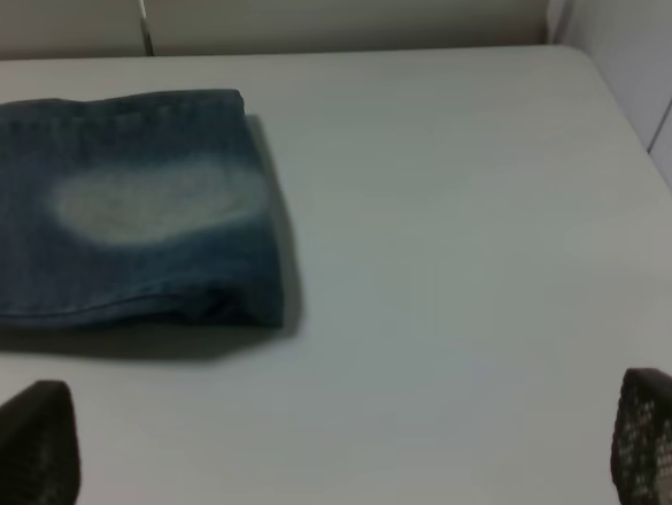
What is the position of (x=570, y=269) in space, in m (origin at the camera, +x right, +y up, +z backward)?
(0.164, -0.012, -0.494)

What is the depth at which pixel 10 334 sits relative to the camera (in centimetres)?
44.2

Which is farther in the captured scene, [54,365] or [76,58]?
[76,58]

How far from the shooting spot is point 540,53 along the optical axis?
0.686 meters

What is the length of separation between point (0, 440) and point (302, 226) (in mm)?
431

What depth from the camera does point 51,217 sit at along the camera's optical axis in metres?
0.481

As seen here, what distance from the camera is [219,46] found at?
71.3 centimetres

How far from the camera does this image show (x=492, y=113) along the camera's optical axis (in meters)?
0.618

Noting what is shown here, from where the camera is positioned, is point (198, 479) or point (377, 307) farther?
point (377, 307)

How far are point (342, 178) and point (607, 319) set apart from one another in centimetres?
21.9

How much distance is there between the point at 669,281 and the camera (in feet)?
1.605

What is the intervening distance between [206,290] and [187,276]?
0.049ft

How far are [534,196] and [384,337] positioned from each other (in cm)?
18.4

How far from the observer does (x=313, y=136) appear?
591 millimetres

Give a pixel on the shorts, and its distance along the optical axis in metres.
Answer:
(118,235), 0.470 metres

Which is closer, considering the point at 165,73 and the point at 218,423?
the point at 218,423

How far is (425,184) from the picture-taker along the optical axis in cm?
55.2

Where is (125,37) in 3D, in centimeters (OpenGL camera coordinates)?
(-20.9, 21.3, -69.6)
